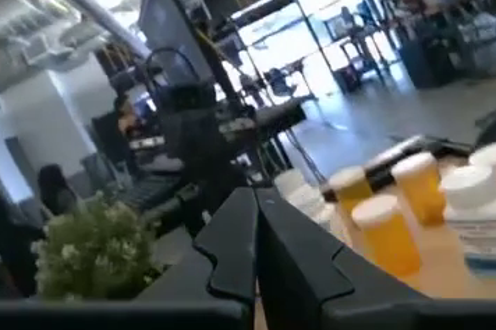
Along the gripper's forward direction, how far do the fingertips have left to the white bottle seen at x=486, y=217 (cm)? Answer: 19.3 cm
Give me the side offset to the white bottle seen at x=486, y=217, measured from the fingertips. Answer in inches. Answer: 7.5 in to the right
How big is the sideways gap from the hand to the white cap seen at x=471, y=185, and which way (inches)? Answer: 7.1 in to the right
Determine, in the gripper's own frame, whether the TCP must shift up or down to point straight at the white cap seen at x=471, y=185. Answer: down
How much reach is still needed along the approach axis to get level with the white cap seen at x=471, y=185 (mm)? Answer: 204 mm
